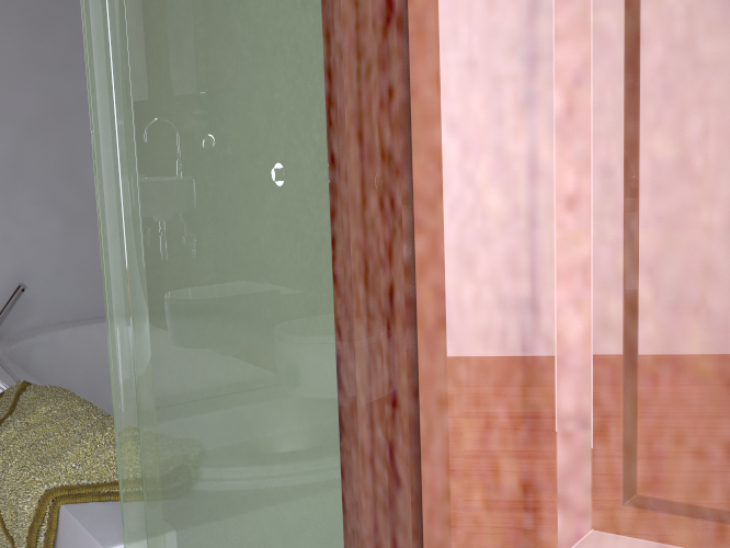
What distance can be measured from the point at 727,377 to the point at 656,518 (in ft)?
0.29

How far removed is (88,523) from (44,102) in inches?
73.7

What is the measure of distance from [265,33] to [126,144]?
439 millimetres

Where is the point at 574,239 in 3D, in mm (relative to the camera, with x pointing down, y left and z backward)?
(-18, -111, -523)

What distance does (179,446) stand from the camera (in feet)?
4.32

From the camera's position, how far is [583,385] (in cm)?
53

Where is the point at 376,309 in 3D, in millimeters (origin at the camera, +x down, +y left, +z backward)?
(24, -7, -644)

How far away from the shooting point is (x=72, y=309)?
319 cm

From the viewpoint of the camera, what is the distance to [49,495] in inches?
65.3

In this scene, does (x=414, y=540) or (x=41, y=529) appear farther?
(x=41, y=529)

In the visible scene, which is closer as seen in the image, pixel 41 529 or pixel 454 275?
pixel 454 275

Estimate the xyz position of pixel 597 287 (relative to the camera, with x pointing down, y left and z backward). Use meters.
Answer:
(0.01, -0.12, -0.52)

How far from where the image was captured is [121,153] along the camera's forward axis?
1375mm

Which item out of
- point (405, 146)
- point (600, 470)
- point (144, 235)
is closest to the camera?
point (600, 470)

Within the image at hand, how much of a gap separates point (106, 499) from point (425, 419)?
1.21m

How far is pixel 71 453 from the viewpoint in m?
1.76

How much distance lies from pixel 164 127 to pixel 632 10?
2.74 ft

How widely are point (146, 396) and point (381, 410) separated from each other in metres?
0.83

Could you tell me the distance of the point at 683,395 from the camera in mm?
505

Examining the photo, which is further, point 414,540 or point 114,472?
point 114,472

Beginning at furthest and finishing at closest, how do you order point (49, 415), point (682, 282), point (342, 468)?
point (49, 415) → point (342, 468) → point (682, 282)

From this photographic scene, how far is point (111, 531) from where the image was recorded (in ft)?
5.03

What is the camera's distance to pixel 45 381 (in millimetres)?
2930
